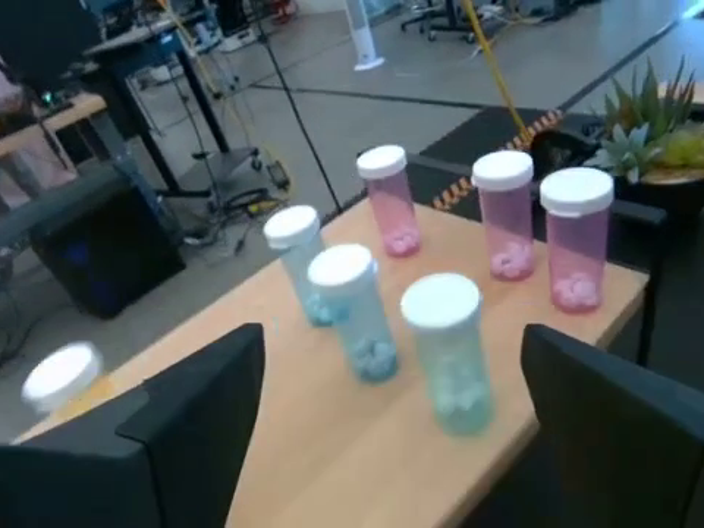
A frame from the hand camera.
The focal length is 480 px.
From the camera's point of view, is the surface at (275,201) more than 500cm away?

no

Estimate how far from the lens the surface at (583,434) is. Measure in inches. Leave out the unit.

3.4

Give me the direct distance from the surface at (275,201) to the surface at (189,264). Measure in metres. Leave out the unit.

0.591

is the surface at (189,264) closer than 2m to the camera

no

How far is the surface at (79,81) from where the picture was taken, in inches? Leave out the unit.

95.7

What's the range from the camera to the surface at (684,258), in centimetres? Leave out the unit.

41.5

